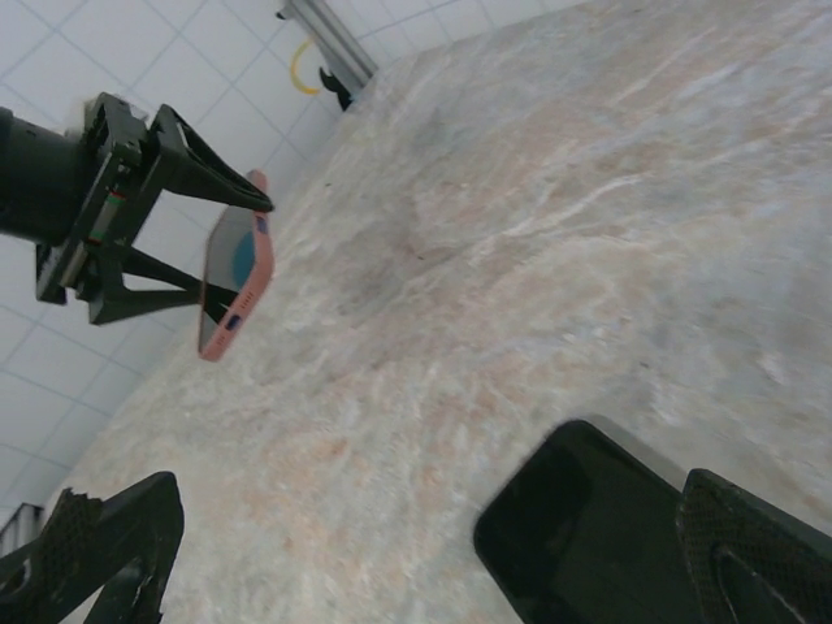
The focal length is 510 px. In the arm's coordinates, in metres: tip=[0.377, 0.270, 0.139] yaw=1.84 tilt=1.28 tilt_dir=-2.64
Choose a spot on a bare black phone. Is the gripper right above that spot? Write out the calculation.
Bare black phone: pixel (585, 520)
Where the gripper would land: (651, 618)
Error right in the image: about -0.015 m
Error up in the image: about 0.035 m
Image right, in the arm's axes = (cos(yaw), sin(yaw)) = (cos(1.84), sin(1.84)) = (-0.266, 0.964)
Image up, in the arm's axes = (-sin(yaw), cos(yaw)) = (-0.964, -0.266)
Move = error right * image right + error up * image up = -0.015 * (-0.266, 0.964) + 0.035 * (-0.964, -0.266) = (-0.030, -0.024) m
Goal = tip + move = (0.377, 0.270) + (-0.030, -0.024) = (0.347, 0.246) m
Length of the move = sqrt((-0.030)^2 + (-0.024)^2) = 0.038 m
Lined up (within 0.02 m)? 0.038 >= 0.02, so no
